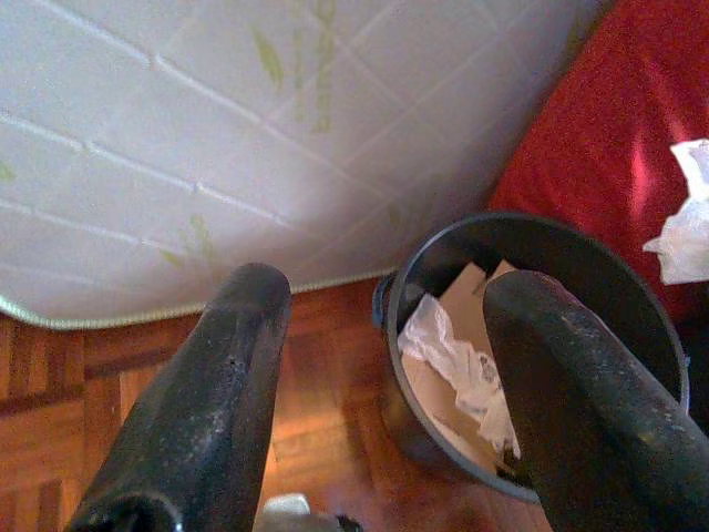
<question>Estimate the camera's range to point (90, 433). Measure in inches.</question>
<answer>23.4in</answer>
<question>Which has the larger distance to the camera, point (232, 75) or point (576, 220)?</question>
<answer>point (576, 220)</answer>
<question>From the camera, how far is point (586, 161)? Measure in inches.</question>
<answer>16.4in</answer>
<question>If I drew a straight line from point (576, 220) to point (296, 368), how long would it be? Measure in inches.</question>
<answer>16.8in</answer>
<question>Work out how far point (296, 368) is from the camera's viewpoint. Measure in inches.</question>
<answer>26.1in</answer>
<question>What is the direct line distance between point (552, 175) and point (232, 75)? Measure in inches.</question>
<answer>12.7in</answer>
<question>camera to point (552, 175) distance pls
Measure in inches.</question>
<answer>17.9in</answer>
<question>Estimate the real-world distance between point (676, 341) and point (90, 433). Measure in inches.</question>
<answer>27.9in</answer>
